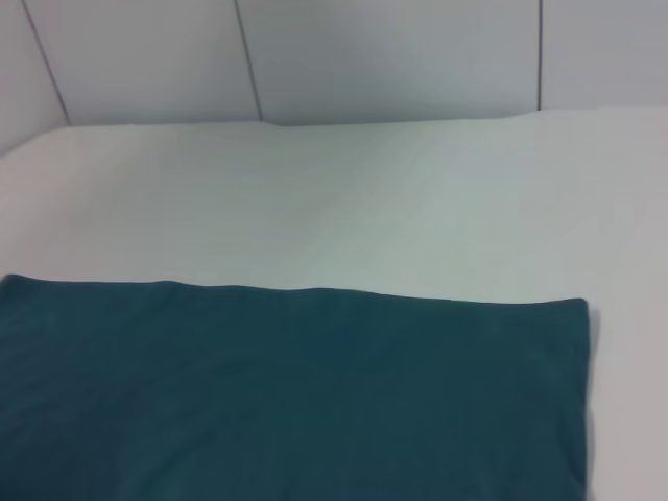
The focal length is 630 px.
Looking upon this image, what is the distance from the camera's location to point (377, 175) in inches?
27.97

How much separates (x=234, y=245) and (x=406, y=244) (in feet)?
0.564

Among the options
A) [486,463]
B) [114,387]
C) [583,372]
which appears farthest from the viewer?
[114,387]

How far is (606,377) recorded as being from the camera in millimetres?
401

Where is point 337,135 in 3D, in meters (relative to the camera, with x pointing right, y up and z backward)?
(-0.003, 0.157, -0.840)

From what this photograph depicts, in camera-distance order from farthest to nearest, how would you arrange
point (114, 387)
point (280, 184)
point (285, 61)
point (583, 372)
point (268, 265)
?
point (285, 61), point (280, 184), point (268, 265), point (114, 387), point (583, 372)

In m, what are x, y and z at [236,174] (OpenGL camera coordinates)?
(-0.127, 0.097, -0.777)

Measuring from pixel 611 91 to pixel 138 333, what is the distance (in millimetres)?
596

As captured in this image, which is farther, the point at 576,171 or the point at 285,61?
the point at 285,61

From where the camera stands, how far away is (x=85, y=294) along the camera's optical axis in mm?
577

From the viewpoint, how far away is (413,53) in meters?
0.800

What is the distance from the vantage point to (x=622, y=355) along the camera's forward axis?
1.361ft

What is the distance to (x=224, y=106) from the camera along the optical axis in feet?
3.086

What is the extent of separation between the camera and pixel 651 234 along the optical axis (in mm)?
528

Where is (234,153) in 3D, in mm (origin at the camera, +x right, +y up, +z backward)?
(-140, 132, -838)

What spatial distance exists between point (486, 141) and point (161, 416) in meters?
0.493

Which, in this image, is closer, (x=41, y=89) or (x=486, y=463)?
(x=486, y=463)

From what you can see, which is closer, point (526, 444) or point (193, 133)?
point (526, 444)

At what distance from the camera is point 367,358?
0.445 m

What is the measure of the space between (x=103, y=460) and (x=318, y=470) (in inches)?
5.51

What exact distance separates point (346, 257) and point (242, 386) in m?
0.174

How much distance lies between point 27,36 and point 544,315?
92.6 cm

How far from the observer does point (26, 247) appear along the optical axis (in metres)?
0.692
